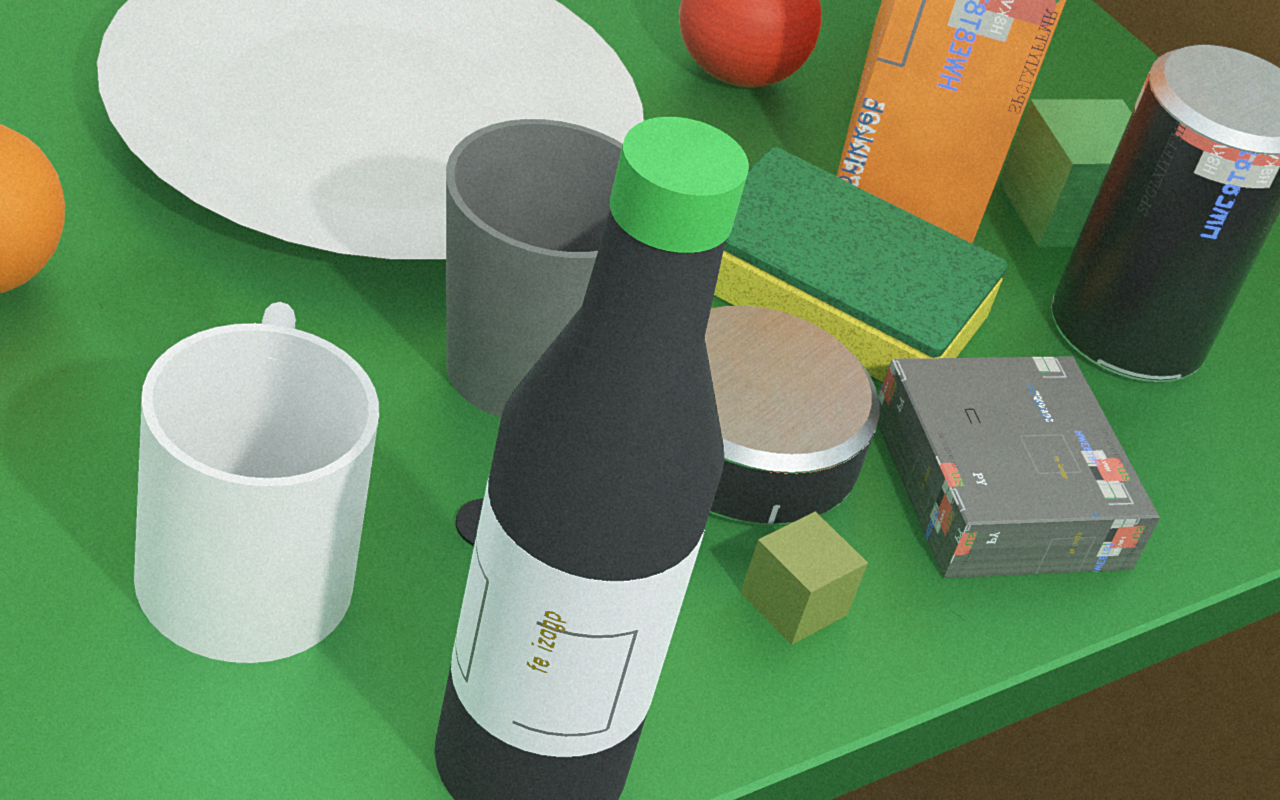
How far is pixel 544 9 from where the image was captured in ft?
3.006

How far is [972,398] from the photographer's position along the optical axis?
0.759 meters

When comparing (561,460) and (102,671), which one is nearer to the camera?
(561,460)

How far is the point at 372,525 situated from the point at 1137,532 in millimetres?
268

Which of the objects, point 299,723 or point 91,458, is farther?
point 91,458

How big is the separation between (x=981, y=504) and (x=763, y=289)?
0.136 metres

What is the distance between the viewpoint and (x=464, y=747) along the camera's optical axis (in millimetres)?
606

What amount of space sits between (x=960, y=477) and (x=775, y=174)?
0.564 feet

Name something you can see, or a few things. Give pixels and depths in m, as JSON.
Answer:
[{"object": "cup", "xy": [505, 275], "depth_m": 0.693}, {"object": "can", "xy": [786, 415], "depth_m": 0.724}]

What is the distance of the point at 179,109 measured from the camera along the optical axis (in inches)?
32.47

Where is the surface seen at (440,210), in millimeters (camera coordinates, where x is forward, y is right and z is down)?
(817, -78, -74)

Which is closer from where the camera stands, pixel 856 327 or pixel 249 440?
pixel 249 440

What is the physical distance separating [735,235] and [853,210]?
57 mm

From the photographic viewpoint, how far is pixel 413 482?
715 millimetres

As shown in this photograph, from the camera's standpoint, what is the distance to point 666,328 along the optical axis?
0.502m

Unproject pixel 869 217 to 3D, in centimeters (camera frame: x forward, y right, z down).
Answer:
(82.9, 9.1, -7.3)

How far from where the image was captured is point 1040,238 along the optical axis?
885 millimetres

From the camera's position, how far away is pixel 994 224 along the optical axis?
35.14 inches
